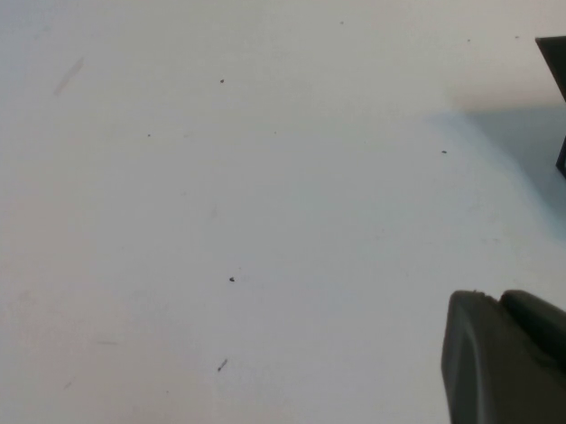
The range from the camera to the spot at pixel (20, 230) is 36.3 cm.
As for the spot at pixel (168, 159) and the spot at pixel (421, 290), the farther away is the spot at pixel (168, 159).
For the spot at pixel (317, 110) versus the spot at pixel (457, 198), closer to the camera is the spot at pixel (457, 198).
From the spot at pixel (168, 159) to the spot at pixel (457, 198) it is 20.6 cm.
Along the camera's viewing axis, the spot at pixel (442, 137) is 39.2 cm out.
